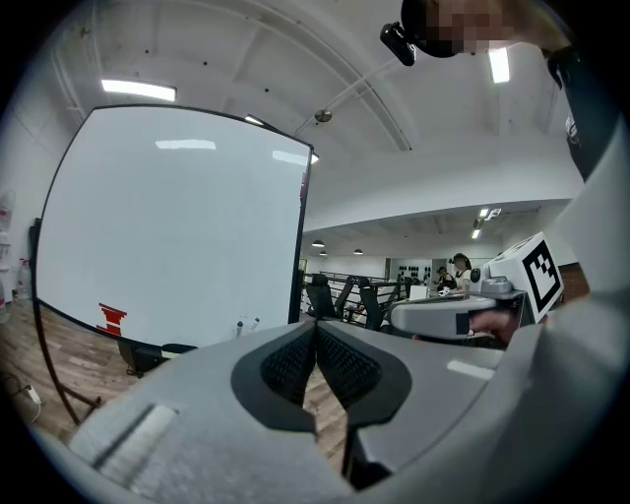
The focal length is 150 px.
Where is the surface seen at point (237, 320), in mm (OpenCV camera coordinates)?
(-250, 235, 431)

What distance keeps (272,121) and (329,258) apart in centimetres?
405.1

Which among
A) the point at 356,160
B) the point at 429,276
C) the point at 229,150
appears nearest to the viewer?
the point at 229,150

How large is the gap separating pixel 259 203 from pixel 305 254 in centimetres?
464.1

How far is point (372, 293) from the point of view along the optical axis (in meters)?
2.052

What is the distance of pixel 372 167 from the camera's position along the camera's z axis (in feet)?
8.995

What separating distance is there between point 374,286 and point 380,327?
25.35 inches

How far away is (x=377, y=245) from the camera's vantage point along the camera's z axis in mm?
4367

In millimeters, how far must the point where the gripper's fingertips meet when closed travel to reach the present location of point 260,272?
418

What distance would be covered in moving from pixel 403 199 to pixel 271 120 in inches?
106.83

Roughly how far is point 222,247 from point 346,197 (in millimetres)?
3204

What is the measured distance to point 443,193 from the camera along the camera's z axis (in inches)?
68.47

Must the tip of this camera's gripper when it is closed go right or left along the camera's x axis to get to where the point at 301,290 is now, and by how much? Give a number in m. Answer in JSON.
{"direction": "left", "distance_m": 0.052}

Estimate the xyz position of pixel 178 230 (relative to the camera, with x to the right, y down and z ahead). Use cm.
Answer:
(-41.4, -5.7, 36.1)

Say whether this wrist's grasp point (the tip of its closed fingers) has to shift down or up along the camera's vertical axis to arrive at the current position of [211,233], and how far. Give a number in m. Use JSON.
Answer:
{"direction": "up", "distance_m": 0.102}

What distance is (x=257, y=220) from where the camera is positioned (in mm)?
488

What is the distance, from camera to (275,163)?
0.528 meters

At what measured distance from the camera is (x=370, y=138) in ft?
7.628

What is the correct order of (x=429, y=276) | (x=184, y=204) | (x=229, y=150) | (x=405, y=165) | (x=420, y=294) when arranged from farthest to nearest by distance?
(x=429, y=276) > (x=405, y=165) > (x=420, y=294) > (x=229, y=150) > (x=184, y=204)

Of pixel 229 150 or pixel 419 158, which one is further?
pixel 419 158

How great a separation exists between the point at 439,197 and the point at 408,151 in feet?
3.736

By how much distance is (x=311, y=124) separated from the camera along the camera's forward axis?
2.215 m

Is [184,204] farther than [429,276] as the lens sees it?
No

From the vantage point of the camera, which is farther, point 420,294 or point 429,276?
point 429,276

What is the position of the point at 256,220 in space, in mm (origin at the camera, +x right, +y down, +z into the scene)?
(-196, -98, 487)

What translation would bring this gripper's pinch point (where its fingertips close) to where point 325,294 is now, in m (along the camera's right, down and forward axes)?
(0.155, 0.582, 1.898)

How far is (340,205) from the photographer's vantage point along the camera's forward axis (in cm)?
333.5
